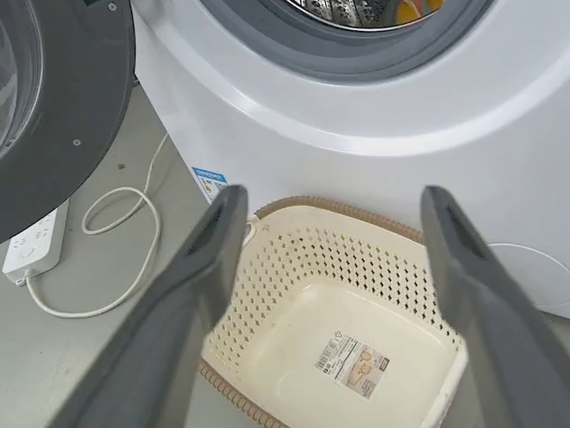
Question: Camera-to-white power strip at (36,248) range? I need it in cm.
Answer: 86.5 cm

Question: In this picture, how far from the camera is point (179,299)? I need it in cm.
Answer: 8.0 cm

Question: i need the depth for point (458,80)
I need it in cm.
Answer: 35.3 cm

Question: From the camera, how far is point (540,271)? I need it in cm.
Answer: 44.4 cm

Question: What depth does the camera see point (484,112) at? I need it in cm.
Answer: 35.7 cm

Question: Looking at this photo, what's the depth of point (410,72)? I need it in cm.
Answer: 37.7 cm

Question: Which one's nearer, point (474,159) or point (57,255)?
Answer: Point (474,159)

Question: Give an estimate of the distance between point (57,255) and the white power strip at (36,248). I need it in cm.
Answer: 4.1 cm

